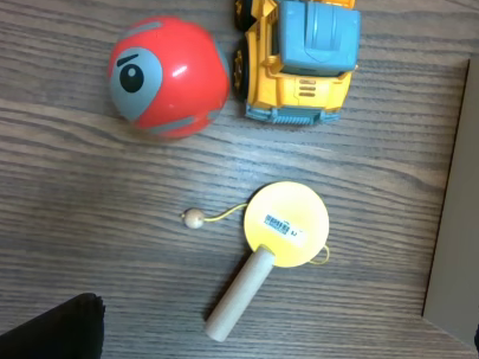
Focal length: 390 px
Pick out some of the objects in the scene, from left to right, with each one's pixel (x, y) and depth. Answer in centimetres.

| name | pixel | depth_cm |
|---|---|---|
| red ball | [168, 77] | 16.8 |
| yellow rattle drum | [286, 225] | 22.6 |

